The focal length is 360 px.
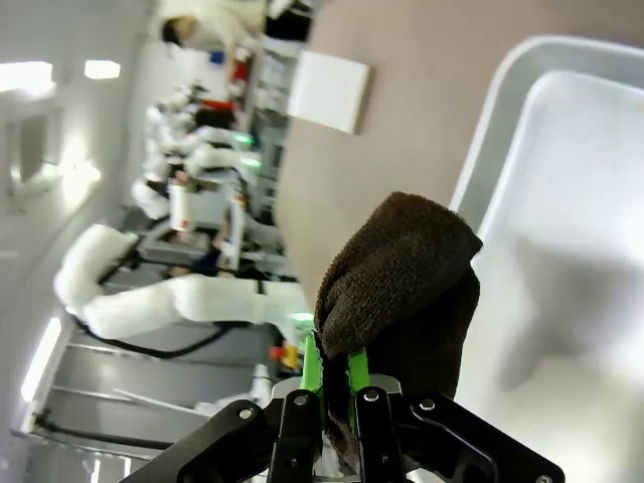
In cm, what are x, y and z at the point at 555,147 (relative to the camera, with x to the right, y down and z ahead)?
(16.3, -7.0, 21.4)

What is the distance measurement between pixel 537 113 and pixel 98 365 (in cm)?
382.0

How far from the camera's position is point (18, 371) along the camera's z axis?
211.2 cm

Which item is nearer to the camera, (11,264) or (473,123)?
(473,123)

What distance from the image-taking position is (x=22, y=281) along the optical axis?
2.262 m

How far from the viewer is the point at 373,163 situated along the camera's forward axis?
488 mm

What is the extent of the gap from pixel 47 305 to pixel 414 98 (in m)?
3.687

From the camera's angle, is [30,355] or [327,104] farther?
[30,355]

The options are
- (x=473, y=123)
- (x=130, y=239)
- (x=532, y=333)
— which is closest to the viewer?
(x=532, y=333)

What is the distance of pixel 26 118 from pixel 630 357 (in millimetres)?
3217

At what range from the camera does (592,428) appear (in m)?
0.161

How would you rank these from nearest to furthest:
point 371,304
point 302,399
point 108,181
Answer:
point 302,399, point 371,304, point 108,181

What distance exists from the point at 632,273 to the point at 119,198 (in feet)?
20.061

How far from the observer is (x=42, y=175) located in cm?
246.9

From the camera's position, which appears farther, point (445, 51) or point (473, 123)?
point (445, 51)

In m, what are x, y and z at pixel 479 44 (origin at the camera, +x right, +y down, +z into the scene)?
(0.149, -0.193, 0.291)

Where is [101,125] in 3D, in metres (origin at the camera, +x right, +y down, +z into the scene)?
(-2.741, -1.524, 3.820)

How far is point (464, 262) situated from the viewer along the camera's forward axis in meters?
0.129

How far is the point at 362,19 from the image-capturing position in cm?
56.0

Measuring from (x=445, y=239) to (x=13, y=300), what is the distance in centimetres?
316.1

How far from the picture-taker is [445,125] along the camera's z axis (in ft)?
1.124

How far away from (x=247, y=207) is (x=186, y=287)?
5.301ft

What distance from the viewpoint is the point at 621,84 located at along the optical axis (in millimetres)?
155
